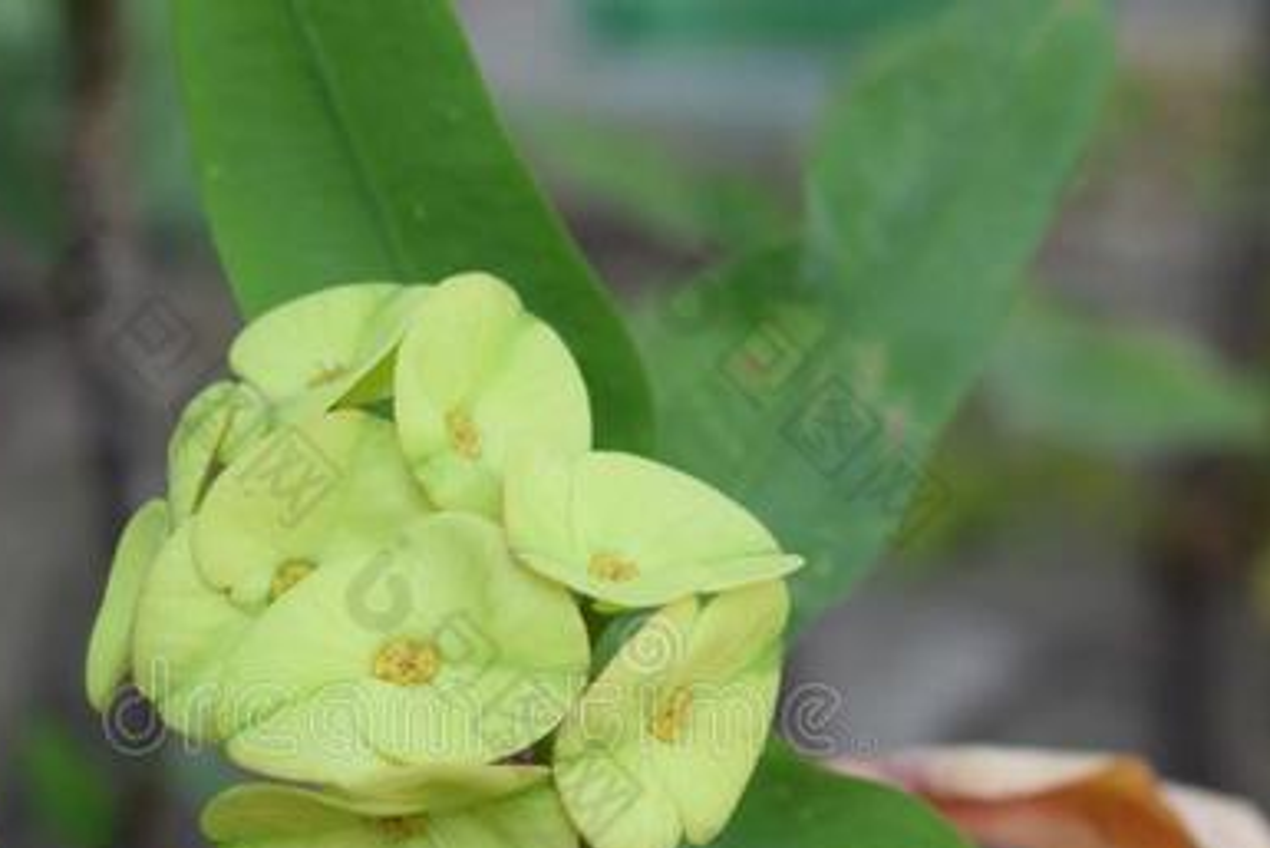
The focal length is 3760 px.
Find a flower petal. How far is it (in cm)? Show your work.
Pixel: (453, 648)
Edges: (232, 697), (578, 618)
Apparent span = sqrt((578 - 232)^2 + (697 - 618)^2) = 355 px
Real span ≈ 3.3 cm
Distance = focal length * real span / apparent span = 3760 * 3.3 / 355 = 35.0 cm
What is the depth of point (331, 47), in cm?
39.5
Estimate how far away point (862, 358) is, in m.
0.430
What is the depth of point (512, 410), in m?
0.360
